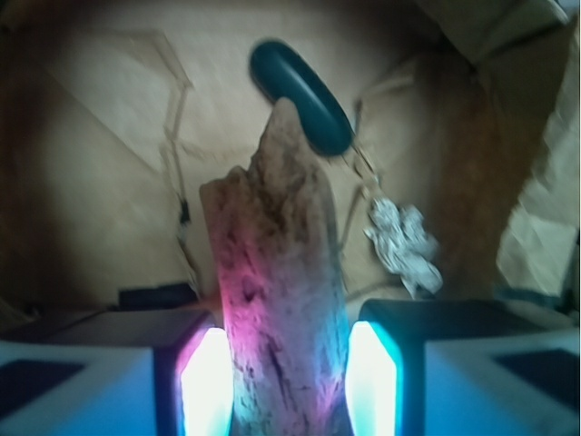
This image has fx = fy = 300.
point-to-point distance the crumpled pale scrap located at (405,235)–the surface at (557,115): 96 mm
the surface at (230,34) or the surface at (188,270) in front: the surface at (230,34)
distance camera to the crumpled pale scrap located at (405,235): 169 mm
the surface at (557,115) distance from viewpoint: 83 mm
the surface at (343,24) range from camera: 158 mm
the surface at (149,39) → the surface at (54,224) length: 113 mm
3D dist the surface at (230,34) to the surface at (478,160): 154 mm
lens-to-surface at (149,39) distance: 146 mm
